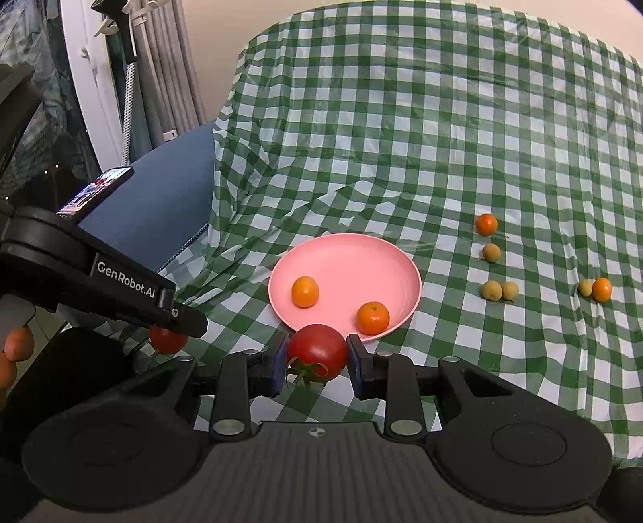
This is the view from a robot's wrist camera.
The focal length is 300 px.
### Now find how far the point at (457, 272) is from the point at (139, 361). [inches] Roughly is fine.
18

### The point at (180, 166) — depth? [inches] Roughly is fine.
18

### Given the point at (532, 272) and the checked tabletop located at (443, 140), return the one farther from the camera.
checked tabletop located at (443, 140)

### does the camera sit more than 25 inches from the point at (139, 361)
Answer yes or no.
no

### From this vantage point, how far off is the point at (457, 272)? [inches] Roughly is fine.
16

